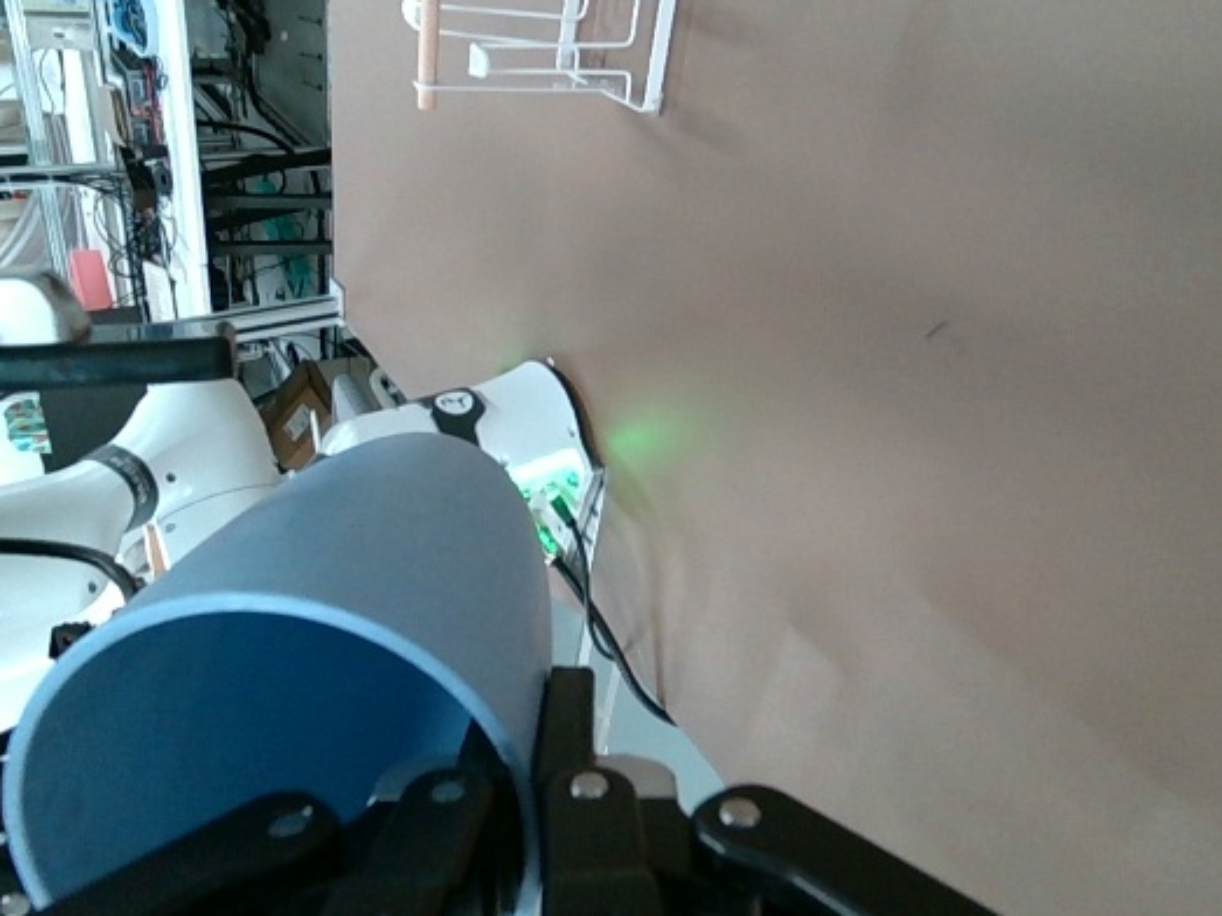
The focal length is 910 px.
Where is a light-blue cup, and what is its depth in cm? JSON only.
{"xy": [321, 650], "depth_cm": 20.1}
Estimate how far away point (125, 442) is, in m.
0.74
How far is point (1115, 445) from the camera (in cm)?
48.4
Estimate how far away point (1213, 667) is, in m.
0.47
